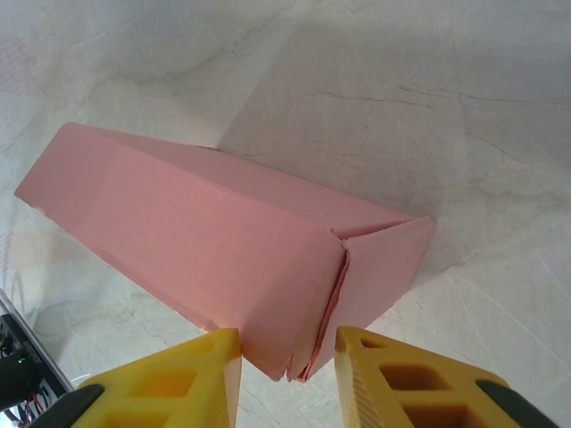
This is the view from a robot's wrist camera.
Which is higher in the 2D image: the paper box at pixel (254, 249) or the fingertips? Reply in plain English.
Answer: The paper box at pixel (254, 249) is higher in the 2D image.
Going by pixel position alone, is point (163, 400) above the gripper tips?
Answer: No.
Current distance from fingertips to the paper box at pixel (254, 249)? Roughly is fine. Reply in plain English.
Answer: The gap from the gripper tips to the paper box at pixel (254, 249) is around 1 inch.
